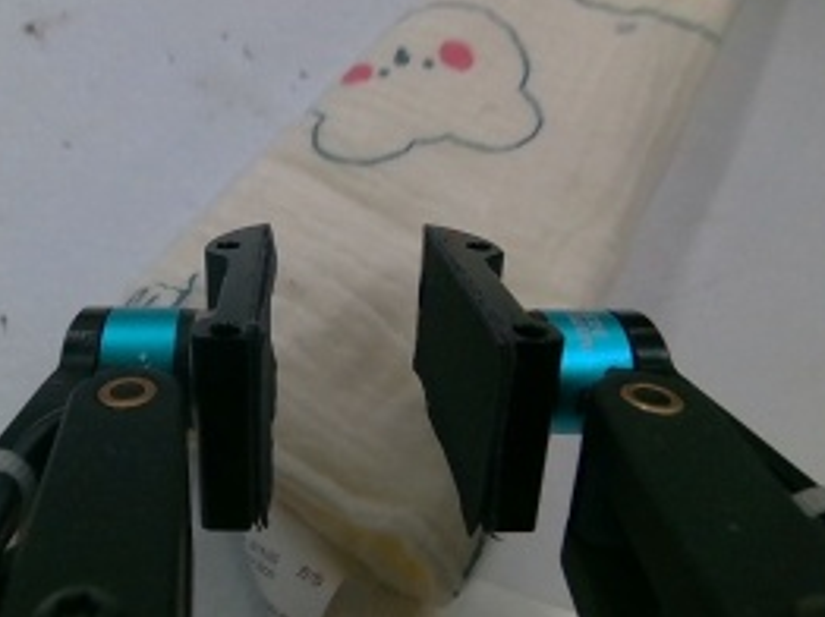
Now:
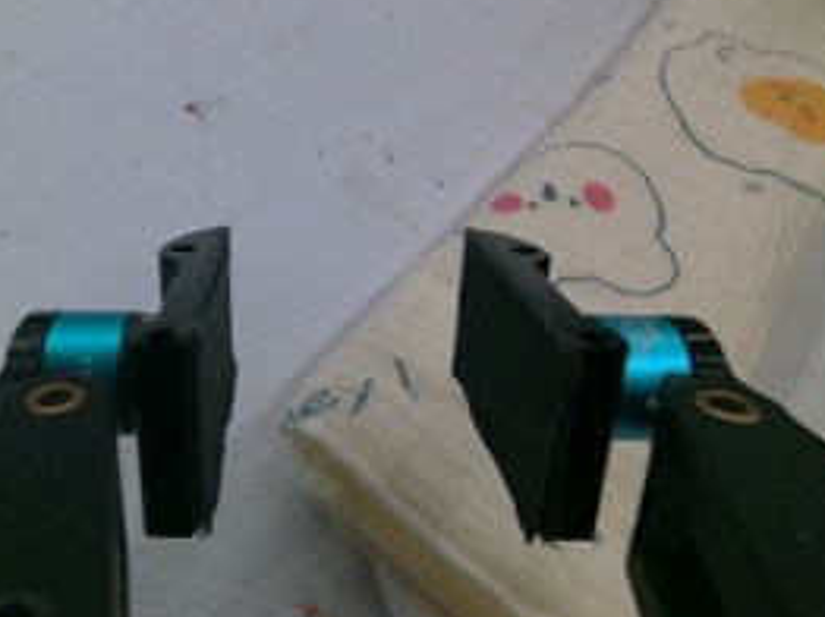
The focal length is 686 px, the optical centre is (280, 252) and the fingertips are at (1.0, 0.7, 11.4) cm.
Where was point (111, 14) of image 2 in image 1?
out of view
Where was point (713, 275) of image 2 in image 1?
[579, 121]
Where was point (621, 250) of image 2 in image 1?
[480, 105]
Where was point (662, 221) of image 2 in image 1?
[526, 72]
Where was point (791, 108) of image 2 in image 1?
out of view
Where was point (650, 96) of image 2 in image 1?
out of view
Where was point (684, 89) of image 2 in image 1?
out of view
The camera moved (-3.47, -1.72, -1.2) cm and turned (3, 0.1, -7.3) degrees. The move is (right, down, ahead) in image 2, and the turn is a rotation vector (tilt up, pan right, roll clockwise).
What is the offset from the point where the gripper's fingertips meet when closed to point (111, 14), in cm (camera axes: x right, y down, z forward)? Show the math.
In image 1: out of view, so can't triangulate
Depth by eye: about 22.1 cm
Right of the camera = (x - centre x) * depth / focal length = (111 - 280) * 22.1 / 686 = -5.4 cm
Down from the camera = (y - centre y) * depth / focal length = (14 - 252) * 22.1 / 686 = -7.7 cm
From the fingertips = (right, down, depth) - fingertips = (-5.4, -7.7, 22.1) - (1.0, 0.7, 11.4) = (-6.4, -8.4, 10.7) cm
Between the fingers? no
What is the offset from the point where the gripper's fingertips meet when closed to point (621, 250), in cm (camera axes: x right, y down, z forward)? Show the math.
In image 1: (480, 105)
Lens distortion: small
With the camera's turn undone = (480, 105) rotated by (-3, -0.1, 7.3) degrees = (492, 168)
Parallax in x = 492 - 621 = -129 px
Pixels from centre = 492 - 280 = 212 px
Depth = (focal length * move right - pixels from centre * move ahead) / parallax = (686 * (-3.47) - 212 * (-1.2)) / (-129) = (-2380.42 - (-254.4)) / (-129) = -2126.02 / (-129) = 16.5 cm
Right of the camera = (x - centre x) * depth / focal length = (621 - 280) * 16.5 / 686 = 8.2 cm
Down from the camera = (y - centre y) * depth / focal length = (250 - 252) * 16.5 / 686 = 0.0 cm
From the fingertips = (right, down, depth) - fingertips = (8.2, 0.0, 16.5) - (1.0, 0.7, 11.4) = (7.2, -0.7, 5.1) cm
Between the fingers? no
